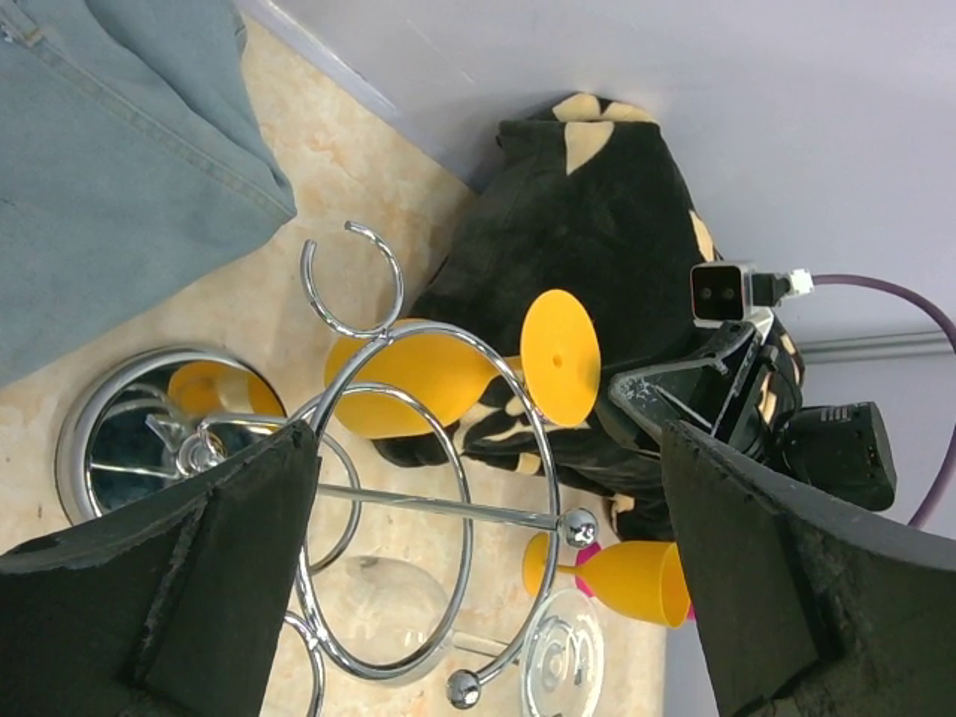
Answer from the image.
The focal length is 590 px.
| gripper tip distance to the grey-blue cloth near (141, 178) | 32 cm |
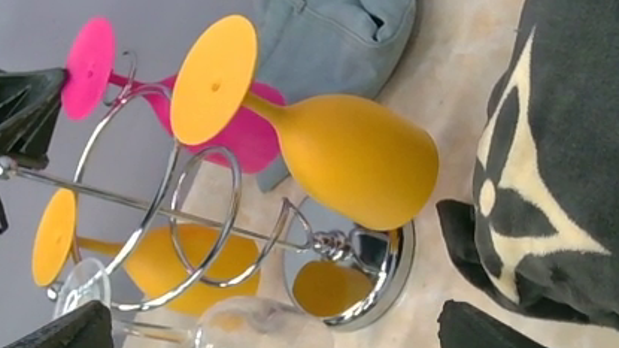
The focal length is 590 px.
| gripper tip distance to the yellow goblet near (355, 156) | 23 cm |
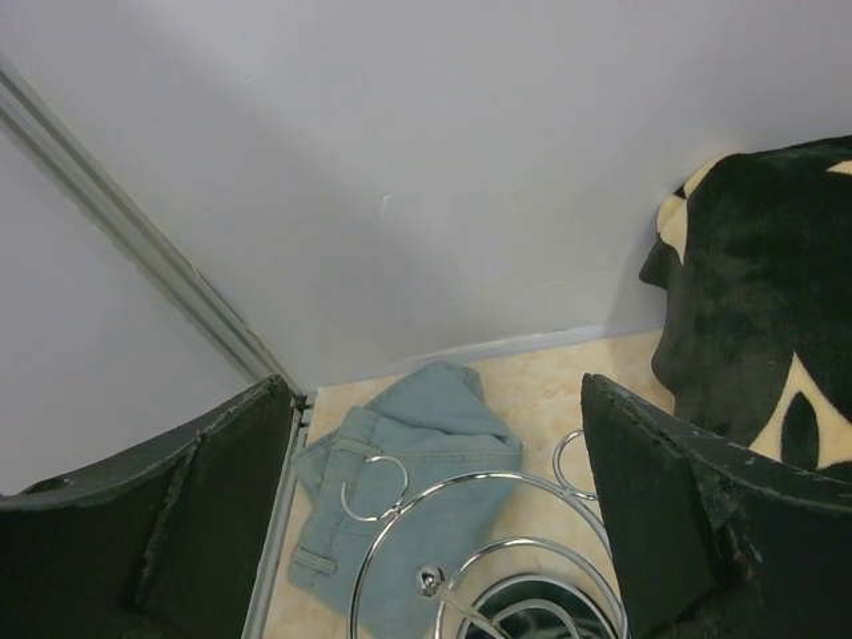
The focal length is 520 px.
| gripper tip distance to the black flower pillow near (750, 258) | 36 cm |
